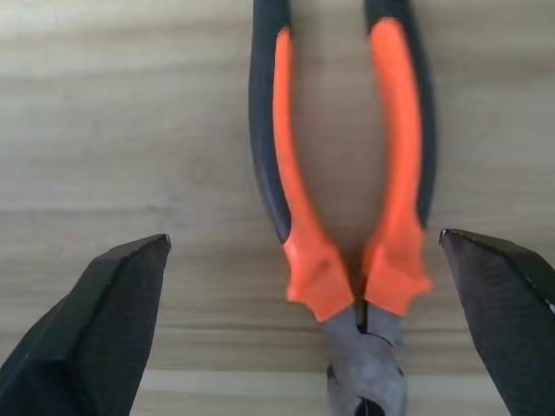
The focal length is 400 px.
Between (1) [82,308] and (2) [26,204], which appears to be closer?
(1) [82,308]

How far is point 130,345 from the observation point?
0.08 m

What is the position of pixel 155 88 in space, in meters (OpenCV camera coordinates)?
(-0.042, -0.041, 0.135)

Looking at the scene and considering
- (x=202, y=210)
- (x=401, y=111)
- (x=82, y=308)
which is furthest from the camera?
(x=202, y=210)

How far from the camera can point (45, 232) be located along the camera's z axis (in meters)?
0.15

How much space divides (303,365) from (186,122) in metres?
0.10

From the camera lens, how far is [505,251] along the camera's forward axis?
0.261 feet

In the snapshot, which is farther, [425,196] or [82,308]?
[425,196]

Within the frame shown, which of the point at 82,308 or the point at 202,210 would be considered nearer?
the point at 82,308

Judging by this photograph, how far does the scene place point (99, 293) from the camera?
6.8 centimetres

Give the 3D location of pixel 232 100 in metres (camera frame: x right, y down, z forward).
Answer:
(-0.015, -0.036, 0.135)

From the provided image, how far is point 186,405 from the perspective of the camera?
0.507 feet

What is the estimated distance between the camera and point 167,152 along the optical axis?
0.14m

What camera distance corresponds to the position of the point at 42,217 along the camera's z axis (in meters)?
0.14

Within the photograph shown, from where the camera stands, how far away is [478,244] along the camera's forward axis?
89 millimetres

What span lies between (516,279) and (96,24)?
0.14 meters

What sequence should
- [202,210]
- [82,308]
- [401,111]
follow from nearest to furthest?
[82,308] → [401,111] → [202,210]

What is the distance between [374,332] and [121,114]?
0.362 ft

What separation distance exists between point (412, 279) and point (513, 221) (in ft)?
0.15

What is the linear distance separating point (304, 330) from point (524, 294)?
0.296ft

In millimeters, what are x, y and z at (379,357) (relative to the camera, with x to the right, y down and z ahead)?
(31, 46, 123)

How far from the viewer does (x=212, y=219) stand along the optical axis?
5.57 inches

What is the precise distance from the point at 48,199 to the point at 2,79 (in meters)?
0.04
